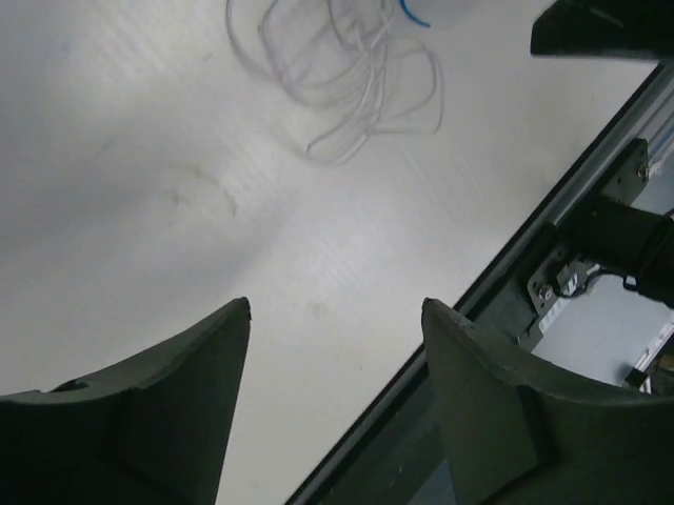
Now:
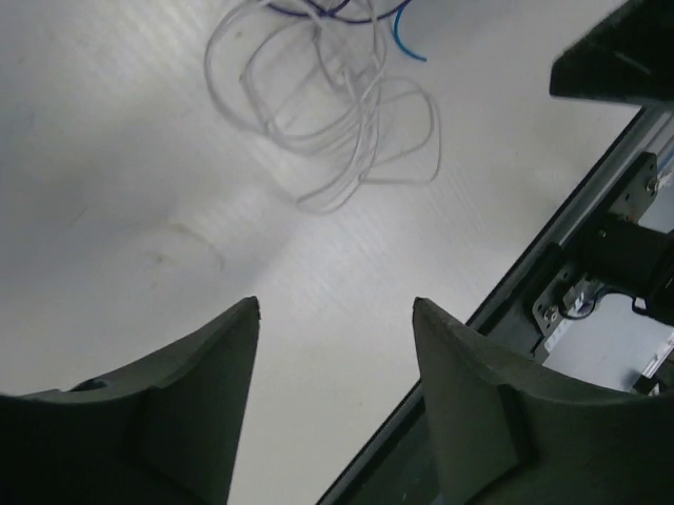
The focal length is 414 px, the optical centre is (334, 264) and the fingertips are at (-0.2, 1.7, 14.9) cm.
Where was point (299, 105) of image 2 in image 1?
[311, 61]
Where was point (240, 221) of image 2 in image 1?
[253, 169]
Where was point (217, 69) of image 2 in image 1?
[237, 18]
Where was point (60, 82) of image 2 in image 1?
[93, 17]
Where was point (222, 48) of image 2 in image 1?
[242, 1]
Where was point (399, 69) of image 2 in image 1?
[405, 31]
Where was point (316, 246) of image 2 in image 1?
[323, 200]
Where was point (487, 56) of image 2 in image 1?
[486, 28]
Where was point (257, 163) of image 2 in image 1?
[271, 113]
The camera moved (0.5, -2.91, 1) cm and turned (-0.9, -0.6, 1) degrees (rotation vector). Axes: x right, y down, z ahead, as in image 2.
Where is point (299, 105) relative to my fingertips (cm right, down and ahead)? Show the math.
Match in image 1: (311, 61)
Lens distortion: small
Corrected for the turn = (311, 61) rotated by (0.9, 0.6, -1) degrees = (312, 53)
Disparity in y = 53 - 105 = -52 px
Pixels from centre = 53 - 264 = -211 px
Depth = (focal length * move down - pixels from centre * move ahead) / disparity = (414 * (-2.91) - (-211) * 1) / (-52) = (-1204.74 - (-211)) / (-52) = -993.74 / (-52) = 19.1 cm
Right of the camera = (x - centre x) * depth / focal length = (299 - 334) * 19.1 / 414 = -1.6 cm
Down from the camera = (y - centre y) * depth / focal length = (105 - 264) * 19.1 / 414 = -7.3 cm
Offset = (right, down, depth) - fingertips = (-1.6, -7.3, 19.1) - (-0.2, 1.7, 14.9) = (-1.4, -9.0, 4.2) cm
Between the fingers? no
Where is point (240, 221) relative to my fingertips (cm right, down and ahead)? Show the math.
Match in image 1: (253, 169)
Lens distortion: small
Corrected for the turn = (253, 169) rotated by (0.9, 0.6, -1) degrees = (255, 164)
Disparity in y = 164 - 221 = -57 px
Pixels from centre = 164 - 264 = -100 px
Depth = (focal length * move down - pixels from centre * move ahead) / disparity = (414 * (-2.91) - (-100) * 1) / (-57) = (-1204.74 - (-100)) / (-57) = -1104.74 / (-57) = 19.4 cm
Right of the camera = (x - centre x) * depth / focal length = (240 - 334) * 19.4 / 414 = -4.4 cm
Down from the camera = (y - centre y) * depth / focal length = (221 - 264) * 19.4 / 414 = -2.0 cm
Offset = (right, down, depth) - fingertips = (-4.4, -2.0, 19.4) - (-0.2, 1.7, 14.9) = (-4.2, -3.7, 4.5) cm
Between the fingers? no
